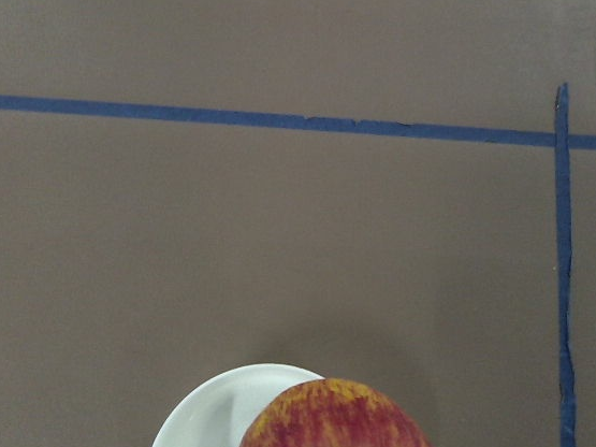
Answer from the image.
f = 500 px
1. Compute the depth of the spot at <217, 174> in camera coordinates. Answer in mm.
Estimated at 319 millimeters.
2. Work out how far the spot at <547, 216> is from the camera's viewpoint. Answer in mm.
Somewhere near 316 millimeters.
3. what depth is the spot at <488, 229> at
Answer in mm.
About 314 millimeters.
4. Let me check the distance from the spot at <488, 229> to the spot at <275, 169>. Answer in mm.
It's about 140 millimeters.
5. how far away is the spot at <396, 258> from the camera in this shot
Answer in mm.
Estimated at 311 millimeters.
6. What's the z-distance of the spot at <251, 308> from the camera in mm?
Roughly 305 millimeters.
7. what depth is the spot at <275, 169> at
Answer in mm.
Its depth is about 320 millimeters.
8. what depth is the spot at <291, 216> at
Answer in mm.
Its depth is about 315 millimeters.
